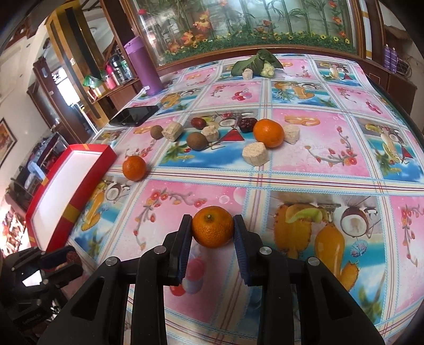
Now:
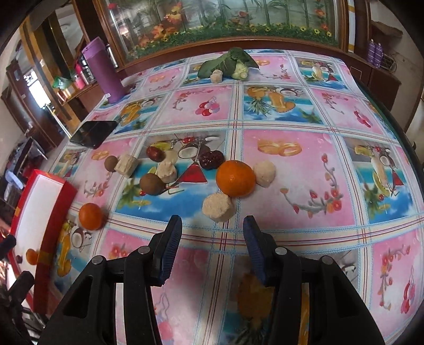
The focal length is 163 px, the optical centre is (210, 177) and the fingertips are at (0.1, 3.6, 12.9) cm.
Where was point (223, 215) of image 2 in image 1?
[260, 155]
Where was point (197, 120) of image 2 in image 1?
[233, 103]
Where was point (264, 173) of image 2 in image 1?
[291, 131]
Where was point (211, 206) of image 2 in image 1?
[249, 150]
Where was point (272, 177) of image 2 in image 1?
[297, 136]
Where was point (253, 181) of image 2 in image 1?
[282, 135]
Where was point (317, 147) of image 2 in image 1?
[332, 121]
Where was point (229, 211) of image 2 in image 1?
[264, 154]
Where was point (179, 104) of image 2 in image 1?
[216, 93]
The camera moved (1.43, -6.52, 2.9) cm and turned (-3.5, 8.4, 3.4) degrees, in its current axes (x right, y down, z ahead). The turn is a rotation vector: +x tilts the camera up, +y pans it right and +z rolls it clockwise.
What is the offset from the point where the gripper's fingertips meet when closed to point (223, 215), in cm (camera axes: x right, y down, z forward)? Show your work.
Match in image 1: (260, 155)
Lens distortion: small
Without the rotation = (260, 155) rotated by (3.5, -8.4, -3.4) degrees = (234, 143)
Disparity in y = 143 - 215 = -72 px
Pixels from centre = 143 - 177 = -34 px
Depth = (focal length · move down - pixels from centre · move ahead) / disparity = (163 · (-6.52) - (-34) · 2.9) / (-72) = (-1062.76 - (-98.6)) / (-72) = -964.16 / (-72) = 13.4 cm
Right of the camera = (x - centre x) · depth / focal length = (223 - 210) · 13.4 / 163 = 1.1 cm
Down from the camera = (y - centre y) · depth / focal length = (215 - 177) · 13.4 / 163 = 3.1 cm
From the fingertips = (right, down, depth) - fingertips = (1.1, 3.1, 13.4) - (0.1, 3.6, 12.9) = (1.0, -0.5, 0.5) cm
Between the fingers? yes
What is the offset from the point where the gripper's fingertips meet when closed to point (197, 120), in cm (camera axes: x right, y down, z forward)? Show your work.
Match in image 1: (233, 103)
Lens distortion: too large to triangulate
Estimated depth ≈ 23.8 cm
Right of the camera ≈ -2.0 cm
Down from the camera ≈ -8.7 cm
From the fingertips = (right, down, depth) - fingertips = (-2.0, -8.7, 23.8) - (0.1, 3.6, 12.9) = (-2.1, -12.3, 10.9) cm
Between the fingers? no
